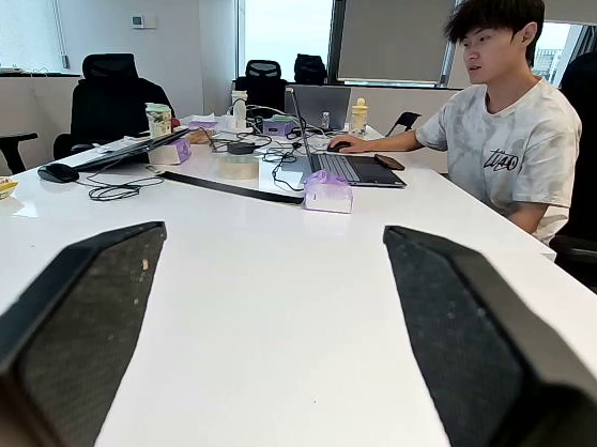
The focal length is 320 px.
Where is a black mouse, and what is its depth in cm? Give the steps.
Position in the image: (59, 173)
Opposite edges: (37, 172), (77, 172)
Apparent size = 77 − 37 = 40 px
True size ≈ 9.2 cm
Distance from the camera = focal length × true size ÷ apparent size = 320 × 9.2 ÷ 40 = 73.6 cm
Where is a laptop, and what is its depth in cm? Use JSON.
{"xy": [361, 171], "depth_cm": 89.6}
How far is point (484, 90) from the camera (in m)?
0.90
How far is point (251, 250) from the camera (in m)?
0.50
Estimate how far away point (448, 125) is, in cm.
98.1
